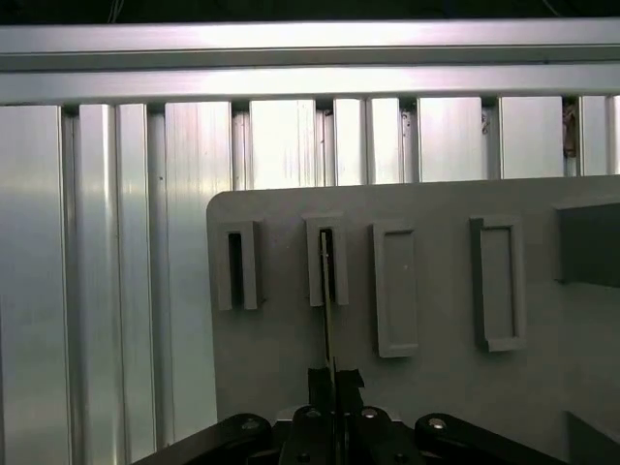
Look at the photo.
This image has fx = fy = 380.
What's the range from the camera to the spot at x=440, y=425? I need it in inches. No need to be exact. Leave out the unit.

4

depth of the spot at x=380, y=342
I need it in inches. No need to be exact. Leave out the unit.

6

I want to know how far the spot at x=115, y=52 is from the camera. I need it in inches. No need to be exact. Leave out the unit.

7

Can you measure the spot at x=364, y=294 to the spot at x=438, y=154? I need it in inches. No need to be exact. Leave out the unit.

3

Tell me how far into the scene the spot at x=364, y=294 sits, measured from the camera. I need it in inches. No need to be exact. Leave out the unit.

7

What's the as-the-crow-flies distance from the spot at x=440, y=425 to the spot at x=380, y=342? I need it in inches. No need to be exact. Leave out the unit.

2

what is distance of the spot at x=47, y=363 to the camera
I need it in inches. No need to be exact. Leave out the unit.

7

